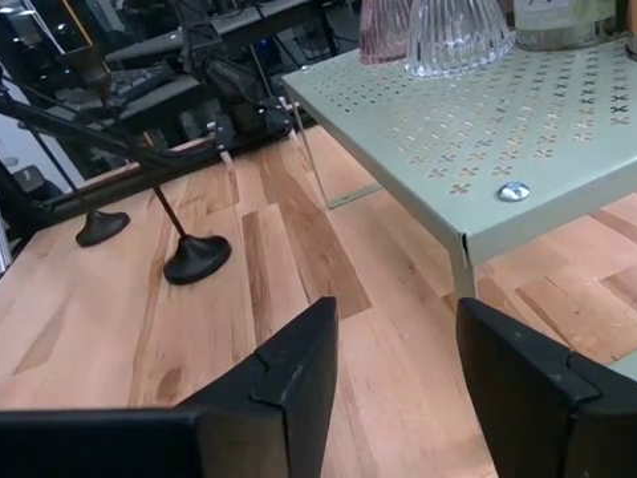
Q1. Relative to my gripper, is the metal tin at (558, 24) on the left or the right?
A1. Right

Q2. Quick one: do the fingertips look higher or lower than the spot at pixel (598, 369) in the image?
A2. Higher

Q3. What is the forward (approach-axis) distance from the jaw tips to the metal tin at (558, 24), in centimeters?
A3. 15.7cm

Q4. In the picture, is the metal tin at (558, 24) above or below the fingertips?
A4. Above

